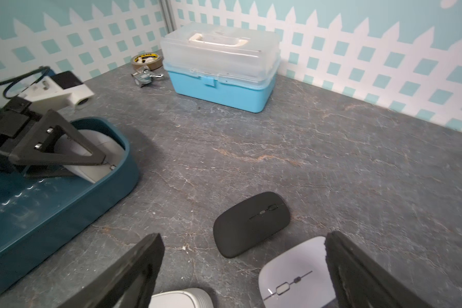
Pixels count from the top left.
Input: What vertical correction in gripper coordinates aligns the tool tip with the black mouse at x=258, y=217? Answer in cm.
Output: 9.6 cm down
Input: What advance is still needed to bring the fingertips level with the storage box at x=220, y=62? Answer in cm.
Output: 33.6 cm
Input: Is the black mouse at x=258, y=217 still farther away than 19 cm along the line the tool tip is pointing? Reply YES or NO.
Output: NO
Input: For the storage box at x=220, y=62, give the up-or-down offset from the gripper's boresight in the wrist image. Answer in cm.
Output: 7.7 cm up
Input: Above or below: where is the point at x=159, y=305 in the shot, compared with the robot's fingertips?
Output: Below
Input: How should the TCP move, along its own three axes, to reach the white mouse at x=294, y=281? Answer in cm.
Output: 5.5 cm to the right; 12.0 cm down; 4.8 cm forward
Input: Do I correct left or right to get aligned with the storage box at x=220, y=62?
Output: Left
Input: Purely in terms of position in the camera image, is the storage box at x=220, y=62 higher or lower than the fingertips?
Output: Higher
